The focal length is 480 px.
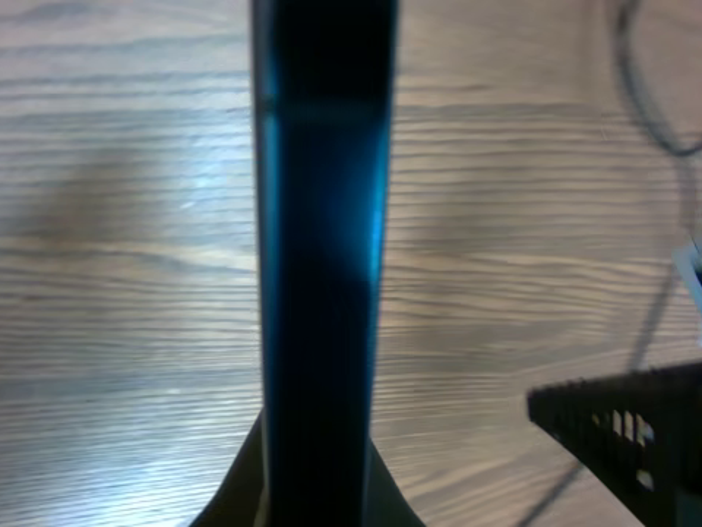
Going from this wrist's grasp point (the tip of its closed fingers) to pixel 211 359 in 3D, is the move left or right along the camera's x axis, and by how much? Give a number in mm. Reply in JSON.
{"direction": "left", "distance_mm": 74}

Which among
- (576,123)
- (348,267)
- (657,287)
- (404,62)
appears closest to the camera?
(348,267)

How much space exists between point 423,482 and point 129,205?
27.6 cm

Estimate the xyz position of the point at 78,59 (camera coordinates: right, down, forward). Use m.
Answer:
(-0.135, -0.101, 0.227)

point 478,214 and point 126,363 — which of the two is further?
point 478,214

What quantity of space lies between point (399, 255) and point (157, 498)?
8.21 inches

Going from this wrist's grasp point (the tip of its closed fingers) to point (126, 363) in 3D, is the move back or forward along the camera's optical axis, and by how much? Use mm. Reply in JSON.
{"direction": "forward", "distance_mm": 156}

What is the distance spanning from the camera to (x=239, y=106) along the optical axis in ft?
0.866

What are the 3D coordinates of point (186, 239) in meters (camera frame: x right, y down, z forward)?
(-0.091, -0.013, 0.258)

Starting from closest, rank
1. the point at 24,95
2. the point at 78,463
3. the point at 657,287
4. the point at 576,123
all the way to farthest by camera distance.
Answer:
1. the point at 24,95
2. the point at 78,463
3. the point at 576,123
4. the point at 657,287

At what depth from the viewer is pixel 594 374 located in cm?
41.8

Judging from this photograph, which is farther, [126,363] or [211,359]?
[211,359]

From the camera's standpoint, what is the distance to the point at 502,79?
1.127 feet

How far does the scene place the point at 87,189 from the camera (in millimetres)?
234

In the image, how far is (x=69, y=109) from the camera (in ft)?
0.744

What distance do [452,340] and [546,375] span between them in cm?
10.2

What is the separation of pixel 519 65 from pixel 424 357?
221 mm

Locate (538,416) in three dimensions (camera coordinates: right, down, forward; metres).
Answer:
(0.093, 0.076, 0.242)

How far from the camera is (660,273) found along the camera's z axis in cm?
44.3

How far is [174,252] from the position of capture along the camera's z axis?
25.6 cm

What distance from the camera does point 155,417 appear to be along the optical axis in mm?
260

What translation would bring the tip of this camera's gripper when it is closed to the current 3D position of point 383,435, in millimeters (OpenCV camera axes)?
(29, 85, 235)

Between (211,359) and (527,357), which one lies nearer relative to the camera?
(211,359)

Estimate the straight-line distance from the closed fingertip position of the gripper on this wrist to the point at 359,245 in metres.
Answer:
0.058

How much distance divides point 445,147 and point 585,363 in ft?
0.747

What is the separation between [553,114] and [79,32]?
1.051 feet

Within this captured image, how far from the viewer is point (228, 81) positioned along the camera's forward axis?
260 millimetres
